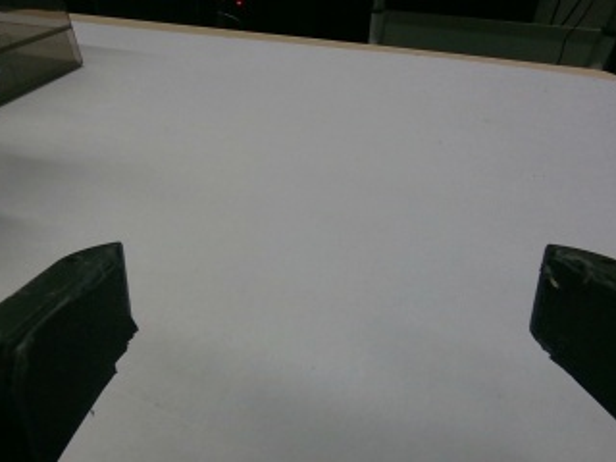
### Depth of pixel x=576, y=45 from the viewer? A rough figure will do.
Roughly 121 cm.

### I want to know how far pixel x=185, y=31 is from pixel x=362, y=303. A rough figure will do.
Looks like 41 cm.

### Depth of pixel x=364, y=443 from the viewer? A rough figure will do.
Maybe 13 cm.

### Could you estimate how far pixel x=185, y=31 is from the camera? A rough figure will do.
That's 46 cm.

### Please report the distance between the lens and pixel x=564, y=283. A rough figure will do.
It's roughly 8 cm from the lens.

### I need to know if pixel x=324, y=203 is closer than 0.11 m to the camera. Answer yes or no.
No.

